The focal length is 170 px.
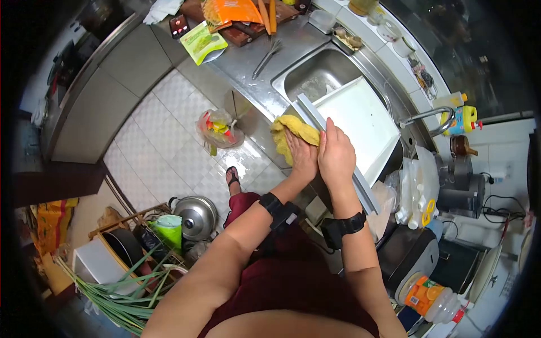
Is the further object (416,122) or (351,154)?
(416,122)

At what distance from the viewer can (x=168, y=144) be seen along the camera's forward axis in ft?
3.92

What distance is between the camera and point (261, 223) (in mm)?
358

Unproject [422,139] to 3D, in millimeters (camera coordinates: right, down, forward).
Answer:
(764, -175, 659)

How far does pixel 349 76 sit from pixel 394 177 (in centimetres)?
49.5

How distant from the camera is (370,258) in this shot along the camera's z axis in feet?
0.99

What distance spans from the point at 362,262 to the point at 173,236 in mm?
984

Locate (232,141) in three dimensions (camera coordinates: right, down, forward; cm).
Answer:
(-27.3, -19.7, 103.2)

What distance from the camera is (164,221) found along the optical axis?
2.934 feet

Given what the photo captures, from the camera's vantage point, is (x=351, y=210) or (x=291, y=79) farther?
(x=291, y=79)

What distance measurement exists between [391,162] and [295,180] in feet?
1.69

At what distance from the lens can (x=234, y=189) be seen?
3.952 feet

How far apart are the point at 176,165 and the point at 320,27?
132.0 centimetres

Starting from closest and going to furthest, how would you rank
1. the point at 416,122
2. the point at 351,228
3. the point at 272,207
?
1. the point at 351,228
2. the point at 272,207
3. the point at 416,122

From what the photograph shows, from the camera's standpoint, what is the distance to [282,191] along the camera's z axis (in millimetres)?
391

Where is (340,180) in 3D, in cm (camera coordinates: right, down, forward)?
(12.5, 1.4, 32.5)

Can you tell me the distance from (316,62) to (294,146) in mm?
500

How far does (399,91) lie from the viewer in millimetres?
593

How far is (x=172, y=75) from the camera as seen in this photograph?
1179mm

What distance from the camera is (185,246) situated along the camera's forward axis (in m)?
0.99

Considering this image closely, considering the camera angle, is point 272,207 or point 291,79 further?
point 291,79

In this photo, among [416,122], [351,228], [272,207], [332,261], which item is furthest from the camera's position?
[416,122]

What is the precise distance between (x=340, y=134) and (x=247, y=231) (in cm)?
27.7
